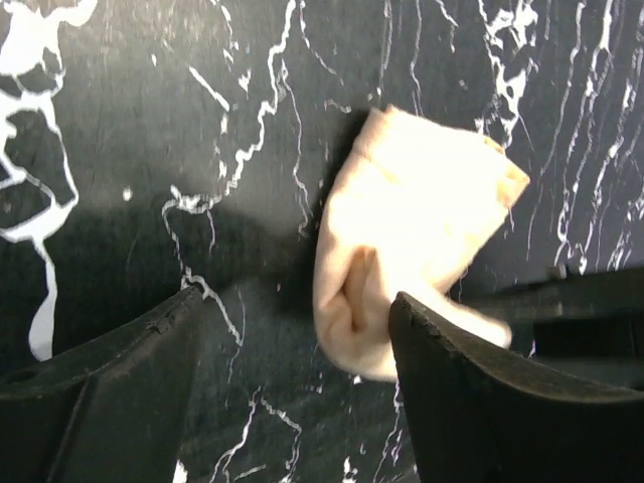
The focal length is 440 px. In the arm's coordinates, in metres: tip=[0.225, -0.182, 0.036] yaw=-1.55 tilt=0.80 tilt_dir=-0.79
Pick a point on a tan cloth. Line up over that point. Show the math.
Tan cloth: pixel (430, 185)
Where the gripper would land: (258, 274)
Gap right in the image ~ 0.073 m
Gap up in the image ~ 0.028 m
Image right, in the arm's axes = (cos(yaw), sin(yaw)) = (cos(-1.55), sin(-1.55)) = (0.021, -1.000)
Image up, in the arm's axes = (-sin(yaw), cos(yaw)) = (1.000, 0.021)
Move = gap right * image right + gap up * image up = 0.073 * (0.021, -1.000) + 0.028 * (1.000, 0.021) = (0.030, -0.072) m
Target = tip + move = (0.225, -0.182) + (0.030, -0.072) = (0.255, -0.254) m
Distance to move = sqrt(0.030**2 + (-0.072)**2) = 0.078 m
Lined up before the move (within 0.02 m)? 0.078 >= 0.02, so no
